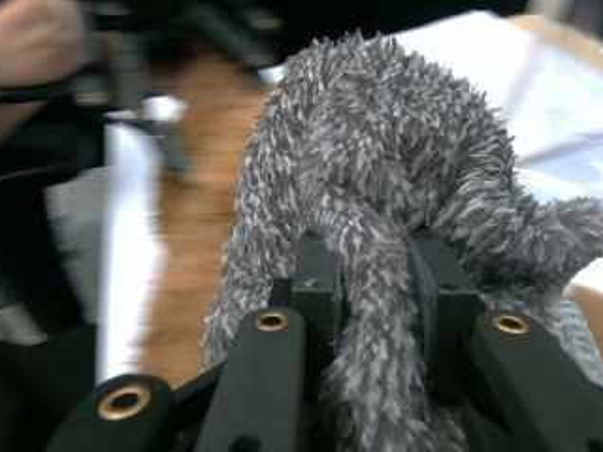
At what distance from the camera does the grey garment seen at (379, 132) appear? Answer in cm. 9.6 centimeters
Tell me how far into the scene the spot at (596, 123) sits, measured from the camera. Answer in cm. 35.4 centimeters
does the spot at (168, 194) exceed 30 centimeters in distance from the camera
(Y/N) N
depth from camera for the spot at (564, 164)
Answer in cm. 32.2 centimeters
